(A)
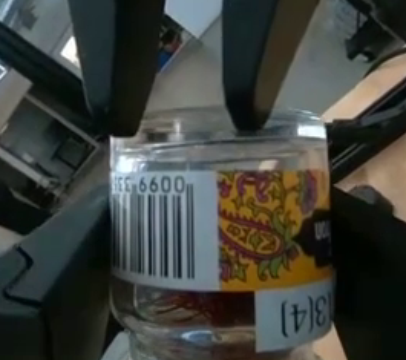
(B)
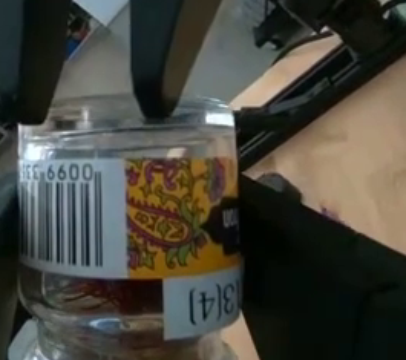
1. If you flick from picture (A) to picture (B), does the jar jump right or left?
left
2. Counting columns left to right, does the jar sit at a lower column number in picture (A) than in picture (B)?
no
